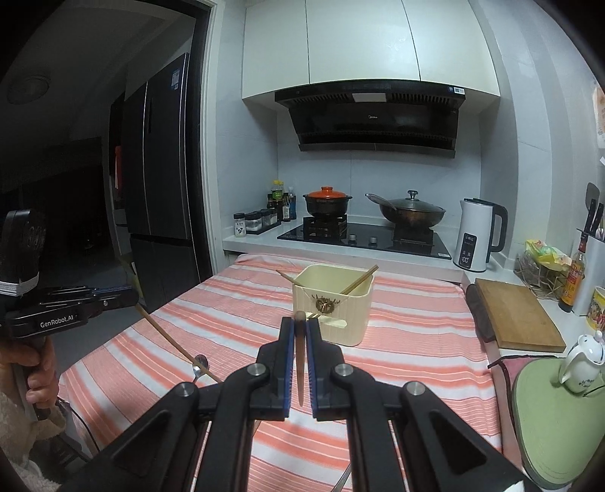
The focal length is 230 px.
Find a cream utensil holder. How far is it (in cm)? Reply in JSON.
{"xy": [333, 314], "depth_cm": 45.3}
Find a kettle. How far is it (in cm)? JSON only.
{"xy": [478, 238], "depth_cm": 60.2}
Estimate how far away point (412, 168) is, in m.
1.112
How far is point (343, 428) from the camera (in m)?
0.283
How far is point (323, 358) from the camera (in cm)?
8.5
